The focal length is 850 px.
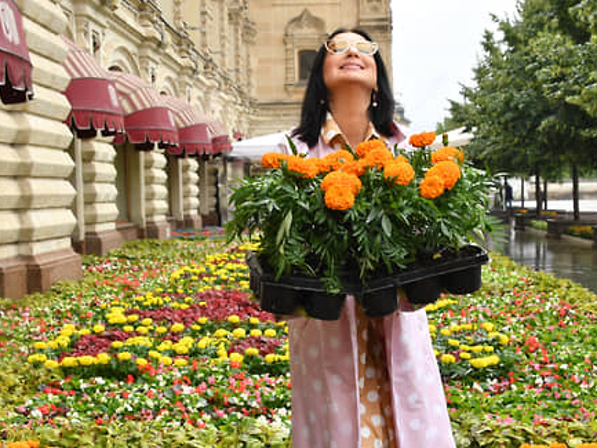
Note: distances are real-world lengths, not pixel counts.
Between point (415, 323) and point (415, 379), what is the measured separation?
0.20m

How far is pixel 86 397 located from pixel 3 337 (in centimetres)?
250

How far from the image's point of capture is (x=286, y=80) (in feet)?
184

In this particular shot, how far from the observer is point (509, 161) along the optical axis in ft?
117

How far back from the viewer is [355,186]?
277 cm

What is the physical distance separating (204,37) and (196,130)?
13406 millimetres

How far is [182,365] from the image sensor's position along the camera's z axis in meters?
7.35

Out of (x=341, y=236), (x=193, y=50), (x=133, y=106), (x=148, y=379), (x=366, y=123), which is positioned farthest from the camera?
(x=193, y=50)

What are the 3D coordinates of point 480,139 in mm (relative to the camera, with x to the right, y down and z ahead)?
(7920, -3661, 36607)

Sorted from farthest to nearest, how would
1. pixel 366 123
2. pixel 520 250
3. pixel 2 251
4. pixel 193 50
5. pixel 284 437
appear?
pixel 193 50, pixel 520 250, pixel 2 251, pixel 284 437, pixel 366 123

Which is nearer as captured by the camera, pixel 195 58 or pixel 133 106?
pixel 133 106

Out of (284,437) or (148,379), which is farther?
(148,379)

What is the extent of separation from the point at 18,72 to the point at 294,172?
574 centimetres

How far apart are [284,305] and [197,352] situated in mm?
5520

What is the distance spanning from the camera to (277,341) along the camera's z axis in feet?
27.7

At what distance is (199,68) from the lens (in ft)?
107

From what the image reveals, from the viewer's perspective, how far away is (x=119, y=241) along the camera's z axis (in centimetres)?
1952

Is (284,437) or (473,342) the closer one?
(284,437)

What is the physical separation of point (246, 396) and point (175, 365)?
1.20 m

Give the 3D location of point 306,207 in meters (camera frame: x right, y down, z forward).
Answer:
(0.03, -0.05, 2.80)

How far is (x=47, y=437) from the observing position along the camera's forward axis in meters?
5.16

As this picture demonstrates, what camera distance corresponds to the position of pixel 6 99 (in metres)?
9.32

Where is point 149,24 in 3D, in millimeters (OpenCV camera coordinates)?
(-4054, -5481, 24015)
